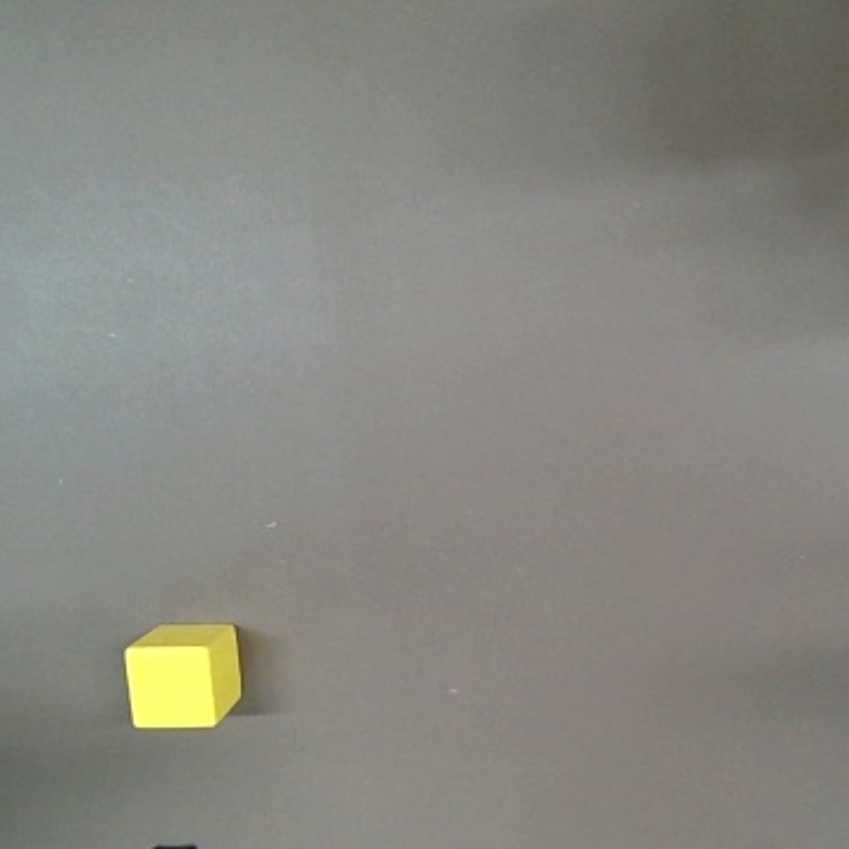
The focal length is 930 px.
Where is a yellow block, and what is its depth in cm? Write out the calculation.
Location: (184, 666)
Opposite edges: (127, 677), (239, 677)
Size in the image = 239 - 127 = 112 px
Physical size: about 6.3 cm
Depth = focal length * physical size / size in the image = 930 * 6.3 / 112 = 52.3 cm
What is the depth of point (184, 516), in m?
0.561
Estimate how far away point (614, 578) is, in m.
0.566
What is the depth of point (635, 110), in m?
0.516
